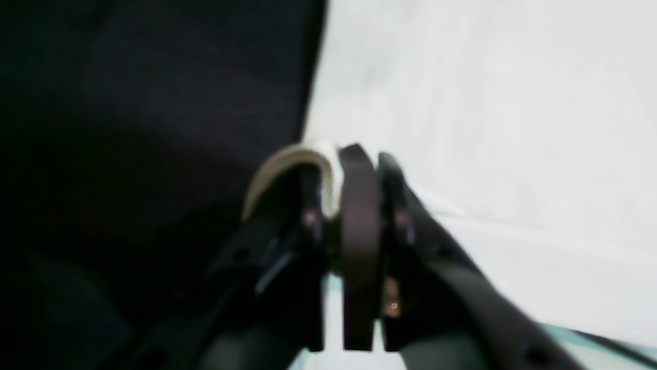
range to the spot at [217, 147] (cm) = 17.7
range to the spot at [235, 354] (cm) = 7.4
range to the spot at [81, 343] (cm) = 15.9
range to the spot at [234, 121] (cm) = 17.9
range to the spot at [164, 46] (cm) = 17.9
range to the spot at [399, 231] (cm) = 9.2
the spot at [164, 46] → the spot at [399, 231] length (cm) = 13.0
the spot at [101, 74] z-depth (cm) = 17.4
